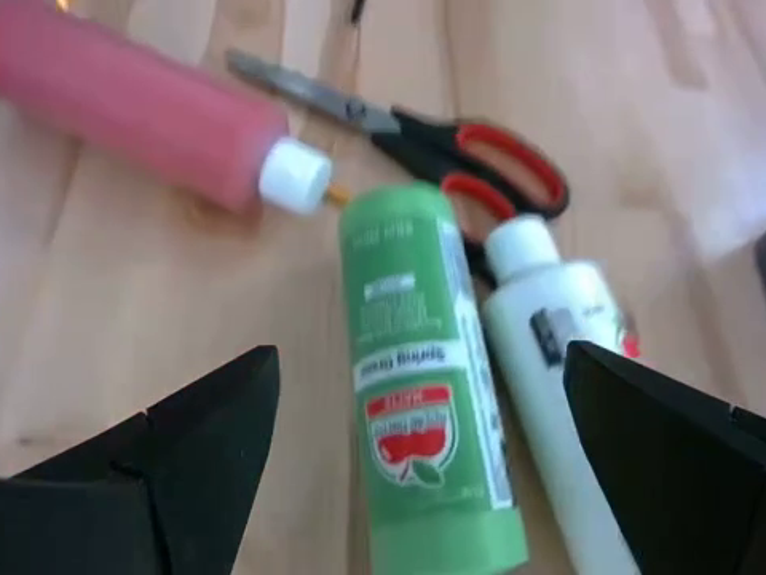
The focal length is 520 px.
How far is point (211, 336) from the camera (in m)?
0.216
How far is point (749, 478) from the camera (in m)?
0.060
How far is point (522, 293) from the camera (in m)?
0.194
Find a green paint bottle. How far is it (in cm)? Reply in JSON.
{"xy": [446, 521], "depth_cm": 15.1}
